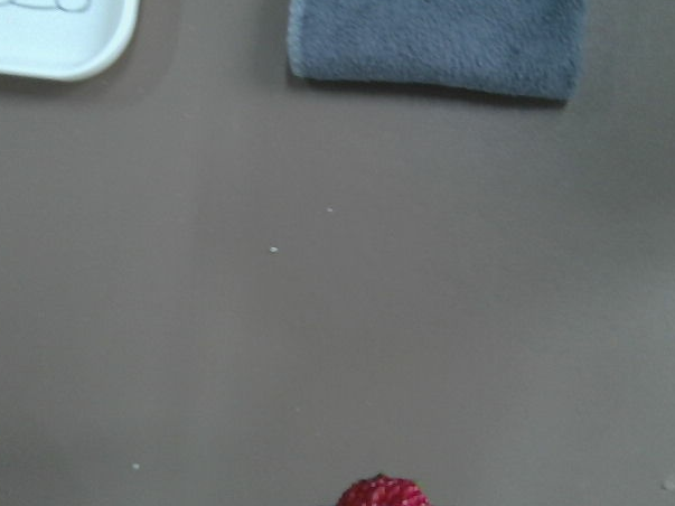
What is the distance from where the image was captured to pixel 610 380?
21.4 cm

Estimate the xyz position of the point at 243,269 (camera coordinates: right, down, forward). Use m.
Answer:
(-0.043, 0.007, 0.237)

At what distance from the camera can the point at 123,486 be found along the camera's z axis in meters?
0.244

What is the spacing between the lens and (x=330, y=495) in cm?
22.9

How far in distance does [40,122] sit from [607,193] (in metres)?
0.263

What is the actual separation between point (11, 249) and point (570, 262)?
0.260 metres

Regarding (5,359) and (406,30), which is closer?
(406,30)

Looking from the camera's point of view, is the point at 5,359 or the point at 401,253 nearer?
the point at 401,253

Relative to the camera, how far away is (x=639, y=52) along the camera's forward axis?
21.4 cm

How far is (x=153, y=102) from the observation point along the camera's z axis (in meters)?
0.245

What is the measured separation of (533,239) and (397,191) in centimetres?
6.1

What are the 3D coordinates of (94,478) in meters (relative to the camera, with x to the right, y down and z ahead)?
(-0.115, 0.107, 0.246)

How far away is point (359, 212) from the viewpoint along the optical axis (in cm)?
23.0

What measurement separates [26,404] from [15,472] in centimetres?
3.4

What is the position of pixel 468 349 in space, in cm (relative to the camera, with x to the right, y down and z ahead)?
(5.6, 4.2, 22.2)

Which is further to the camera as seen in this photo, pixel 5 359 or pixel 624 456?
pixel 5 359

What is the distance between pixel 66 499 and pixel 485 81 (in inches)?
10.65

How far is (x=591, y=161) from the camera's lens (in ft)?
0.709

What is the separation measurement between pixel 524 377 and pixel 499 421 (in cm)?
2.1

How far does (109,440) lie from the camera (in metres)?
0.245

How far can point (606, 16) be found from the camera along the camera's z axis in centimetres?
21.6
